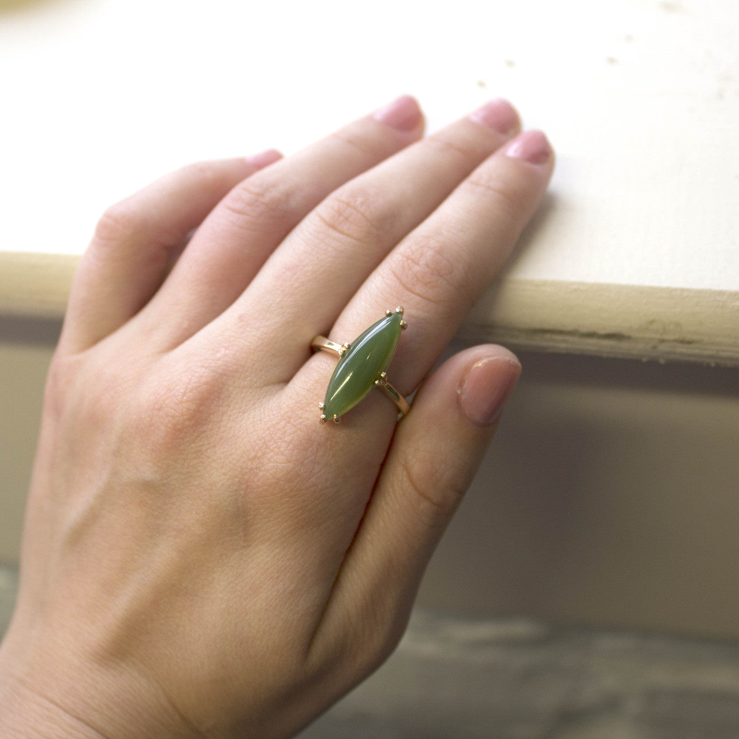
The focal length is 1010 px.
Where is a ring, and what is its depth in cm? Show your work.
Position in the image: (362, 366)
Edge pixels: (324, 422), (400, 308)
Size in the image = √((400 − 324)² + (422 − 308)²) = 137 px
Physical size ≈ 2.4 cm
Distance from the camera = focal length × physical size ÷ size in the image = 1010 × 2.4 ÷ 137 = 17.7 cm
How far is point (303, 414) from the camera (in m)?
0.179
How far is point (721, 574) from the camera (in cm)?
22.3
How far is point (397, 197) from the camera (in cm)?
19.7
